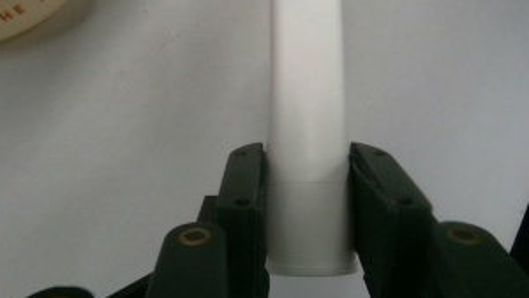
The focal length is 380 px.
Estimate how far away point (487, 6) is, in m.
0.188
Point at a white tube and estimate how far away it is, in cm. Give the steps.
Pixel: (307, 228)
Edge pixels: (272, 109), (344, 109)
Apparent span = 344 - 272 = 72 px
Actual span ≈ 1.6 cm
Distance from the camera = focal length × actual span / apparent span = 380 × 1.6 / 72 = 8.4 cm
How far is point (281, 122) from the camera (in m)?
0.083
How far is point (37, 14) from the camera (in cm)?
12.7
